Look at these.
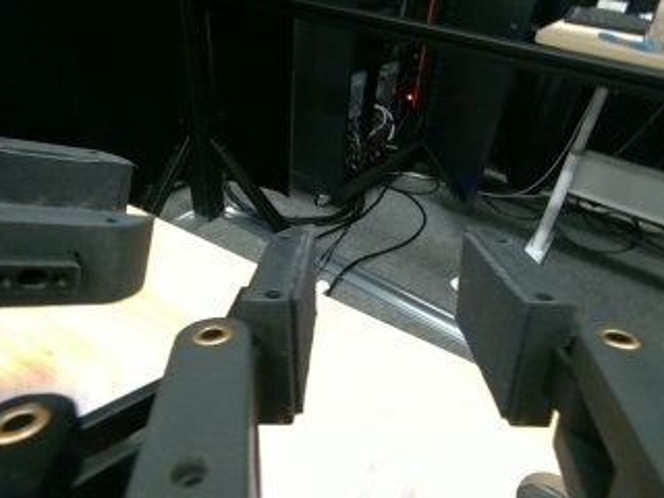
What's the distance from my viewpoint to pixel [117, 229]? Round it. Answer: 0.1 m
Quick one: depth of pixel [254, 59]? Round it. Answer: 1.3 m
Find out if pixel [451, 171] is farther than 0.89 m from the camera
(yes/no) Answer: yes
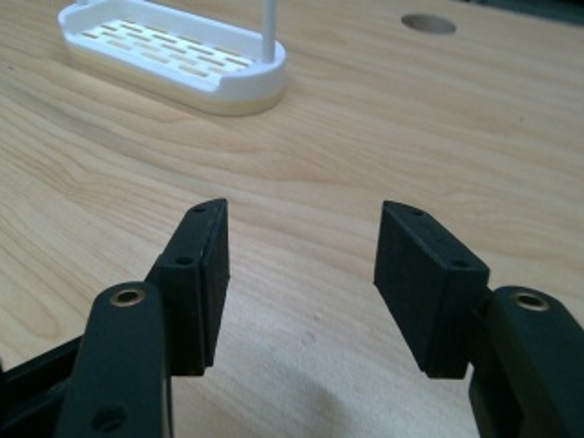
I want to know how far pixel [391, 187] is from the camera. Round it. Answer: 0.2 m
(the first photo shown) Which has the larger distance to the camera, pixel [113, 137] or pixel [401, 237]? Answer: pixel [401, 237]
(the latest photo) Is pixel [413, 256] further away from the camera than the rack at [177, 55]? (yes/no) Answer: no
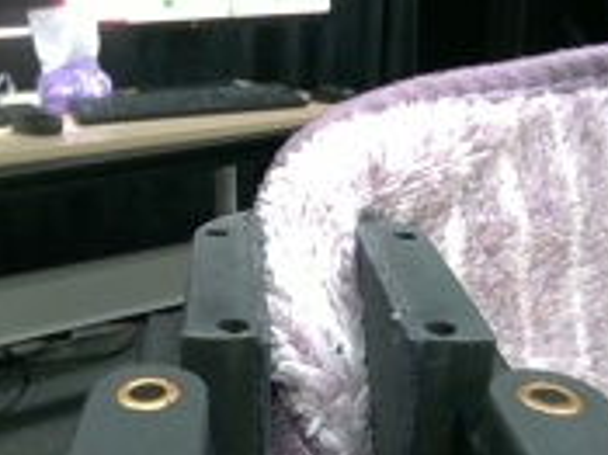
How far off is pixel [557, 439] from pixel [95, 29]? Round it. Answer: 1.5 m
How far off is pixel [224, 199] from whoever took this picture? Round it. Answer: 1.8 m
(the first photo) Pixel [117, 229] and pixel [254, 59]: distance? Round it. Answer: 1.3 m
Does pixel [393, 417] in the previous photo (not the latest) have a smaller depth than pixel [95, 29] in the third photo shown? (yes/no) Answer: yes
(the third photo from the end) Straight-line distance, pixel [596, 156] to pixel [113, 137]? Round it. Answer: 1.4 m
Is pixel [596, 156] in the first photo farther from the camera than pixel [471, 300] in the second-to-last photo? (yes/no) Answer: yes
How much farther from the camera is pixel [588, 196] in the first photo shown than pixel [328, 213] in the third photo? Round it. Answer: 1.3 m
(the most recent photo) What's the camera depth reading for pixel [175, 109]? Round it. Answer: 1.4 m
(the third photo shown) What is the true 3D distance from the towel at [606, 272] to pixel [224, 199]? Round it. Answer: 1.6 m
